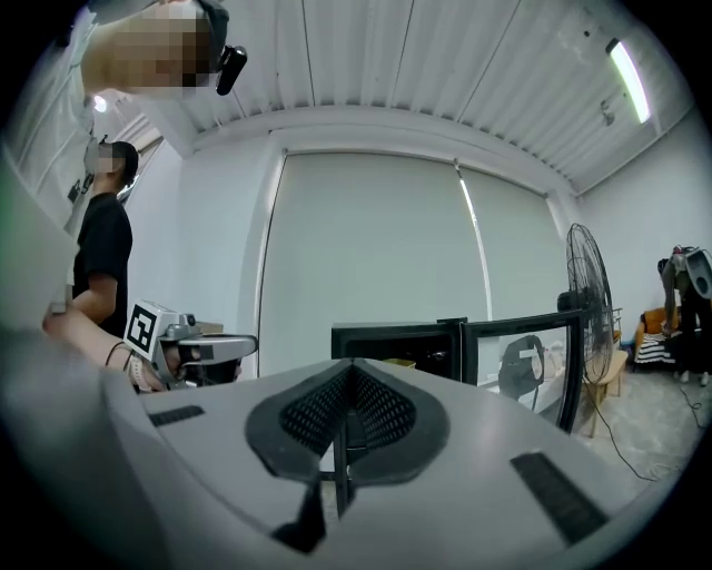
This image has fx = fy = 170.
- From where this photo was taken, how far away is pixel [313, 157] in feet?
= 5
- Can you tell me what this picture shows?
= A wide fisheye view from a gripper shows a white-walled room with an open microwave-like appliance ahead, people on the left, and a large fan on the right.
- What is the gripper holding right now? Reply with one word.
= Nothing
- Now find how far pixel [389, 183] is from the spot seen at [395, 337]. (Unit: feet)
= 5
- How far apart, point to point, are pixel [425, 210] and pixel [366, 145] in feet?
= 3
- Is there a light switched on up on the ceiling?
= Yes, a bright tube-shaped light is on at the upper right.
